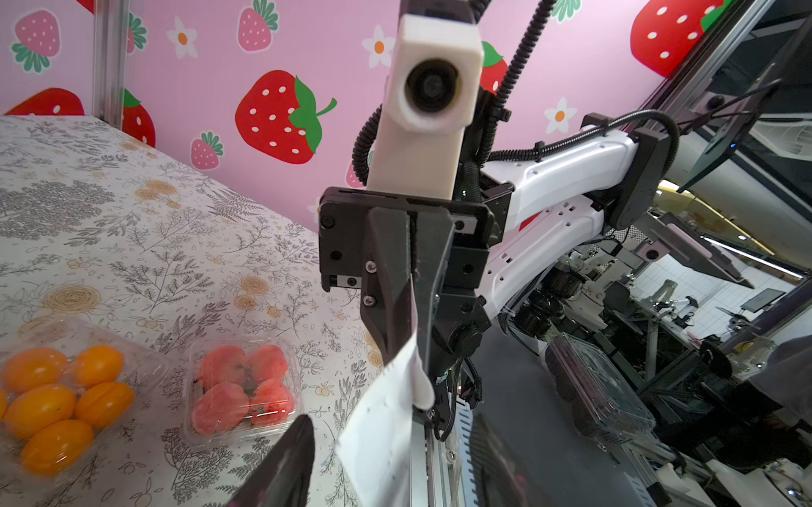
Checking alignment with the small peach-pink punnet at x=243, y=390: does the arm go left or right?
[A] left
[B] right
[A] left
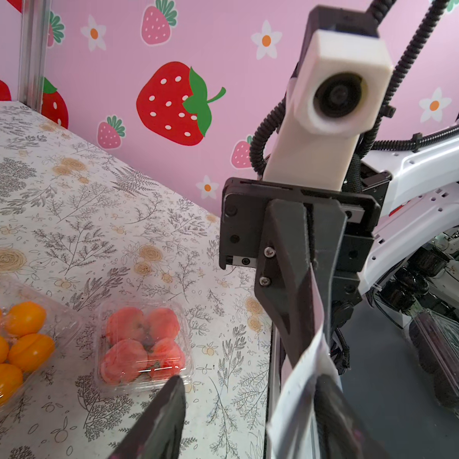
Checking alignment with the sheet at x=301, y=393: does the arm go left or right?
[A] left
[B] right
[B] right
